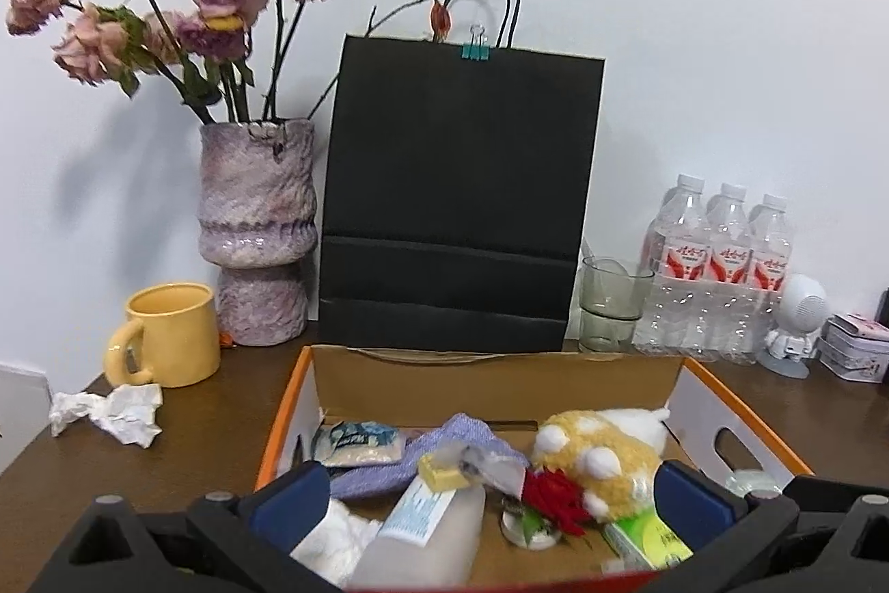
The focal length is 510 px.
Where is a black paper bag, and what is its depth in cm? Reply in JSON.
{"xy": [458, 196], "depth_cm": 47.0}
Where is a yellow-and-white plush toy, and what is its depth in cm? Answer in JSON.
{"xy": [598, 453], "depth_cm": 29.6}
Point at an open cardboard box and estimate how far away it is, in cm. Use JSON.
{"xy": [496, 371], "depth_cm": 40.3}
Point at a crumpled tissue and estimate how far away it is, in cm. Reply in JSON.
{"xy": [110, 412], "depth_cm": 33.5}
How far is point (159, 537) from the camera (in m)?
0.076
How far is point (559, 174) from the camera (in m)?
0.460
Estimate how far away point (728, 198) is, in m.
0.560
